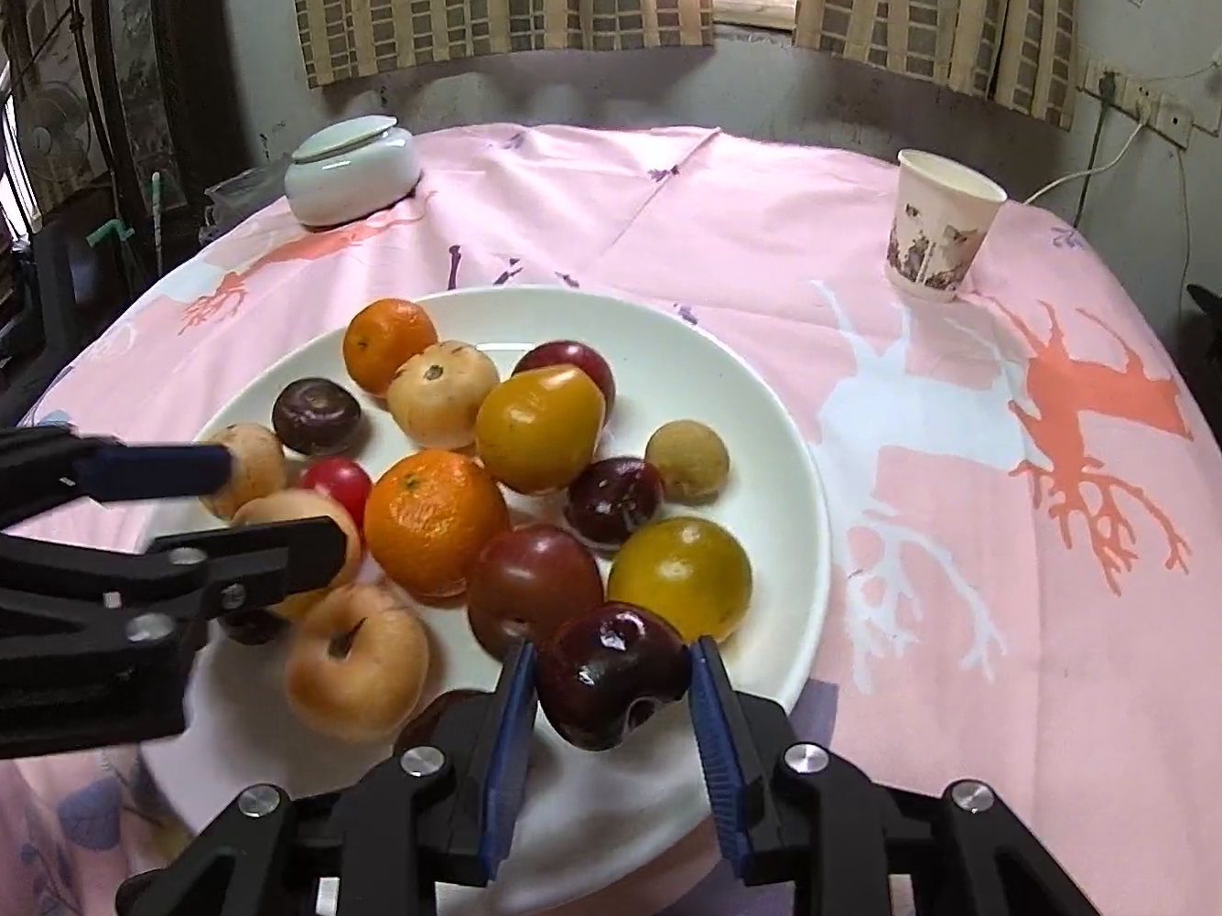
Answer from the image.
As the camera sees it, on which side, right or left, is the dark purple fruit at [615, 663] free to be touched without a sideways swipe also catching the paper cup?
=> Left.
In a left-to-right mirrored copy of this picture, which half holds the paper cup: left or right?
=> Left.
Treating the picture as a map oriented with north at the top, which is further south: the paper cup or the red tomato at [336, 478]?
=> The red tomato.
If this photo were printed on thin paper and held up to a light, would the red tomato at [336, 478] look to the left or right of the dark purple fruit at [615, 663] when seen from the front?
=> Left.
